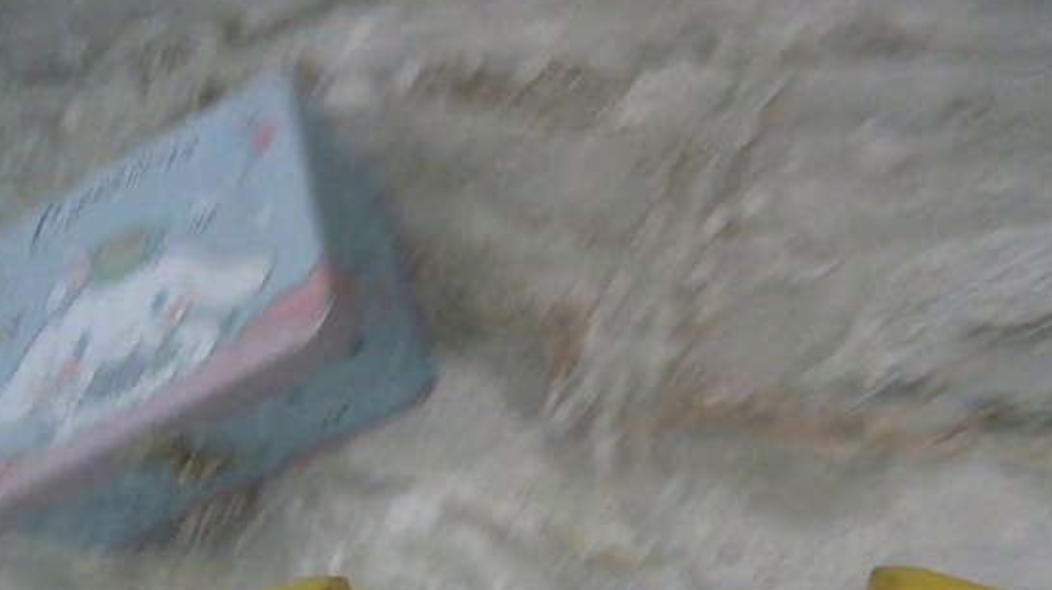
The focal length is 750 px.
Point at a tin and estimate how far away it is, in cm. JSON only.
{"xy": [202, 315], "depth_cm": 25.9}
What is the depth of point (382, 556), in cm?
28.4
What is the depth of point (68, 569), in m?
0.328
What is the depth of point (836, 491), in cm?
24.4
